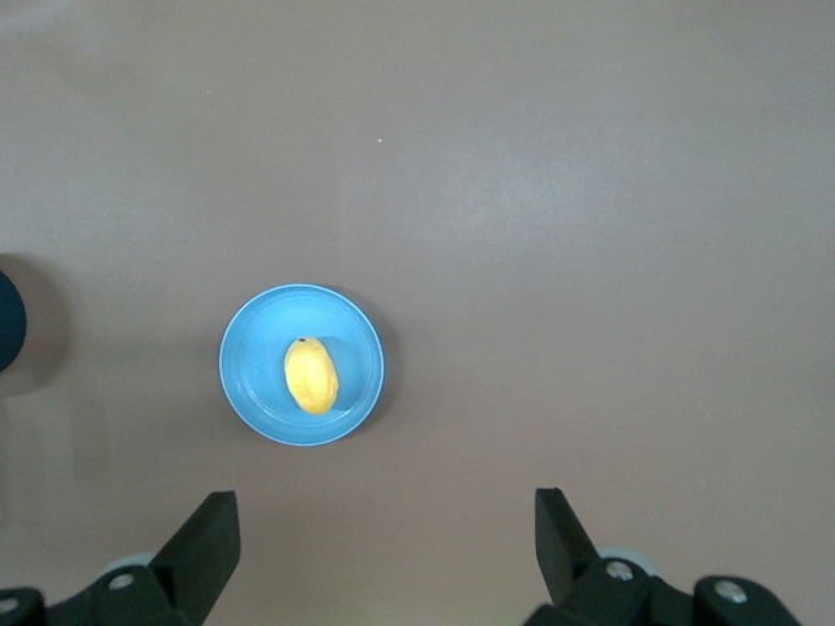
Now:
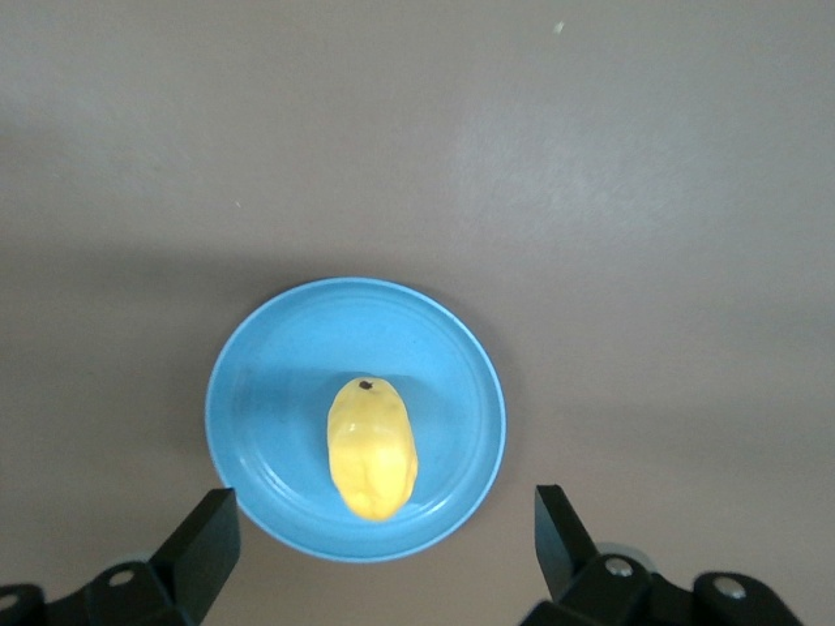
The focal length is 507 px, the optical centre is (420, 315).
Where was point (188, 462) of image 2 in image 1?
[213, 404]
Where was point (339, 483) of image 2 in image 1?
[294, 393]
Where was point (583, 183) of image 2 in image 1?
[407, 218]
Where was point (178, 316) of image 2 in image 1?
[199, 320]
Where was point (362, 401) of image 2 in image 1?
[299, 347]
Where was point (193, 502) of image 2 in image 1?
[219, 428]
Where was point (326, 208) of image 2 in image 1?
[272, 250]
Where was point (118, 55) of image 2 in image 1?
[153, 186]
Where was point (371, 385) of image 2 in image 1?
[305, 339]
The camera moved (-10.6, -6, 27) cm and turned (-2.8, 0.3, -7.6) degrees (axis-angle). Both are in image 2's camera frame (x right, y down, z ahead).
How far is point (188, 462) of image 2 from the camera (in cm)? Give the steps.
In image 1: (213, 404)
Lens distortion: small
With the camera's turn undone = (213, 404) rotated by (2.8, -0.3, 7.6) degrees = (203, 351)
Shift in y = 351 - 462 = -111 px
Pixels from centre = 351 - 315 = 36 px
Depth = (focal length × move down - pixels from centre × move ahead) / shift = (507 × (-6) - 36 × 27) / (-111) = (-3042 - 972) / (-111) = -4014 / (-111) = 36.2 cm
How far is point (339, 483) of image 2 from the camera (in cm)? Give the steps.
In image 1: (294, 393)
Lens distortion: small
With the camera's turn undone = (294, 393) rotated by (2.8, -0.3, 7.6) degrees = (284, 351)
Shift in y = 351 - 483 = -132 px
Pixels from centre = 351 - 315 = 36 px
Depth = (focal length × move down - pixels from centre × move ahead) / shift = (507 × (-6) - 36 × 27) / (-132) = (-3042 - 972) / (-132) = -4014 / (-132) = 30.4 cm
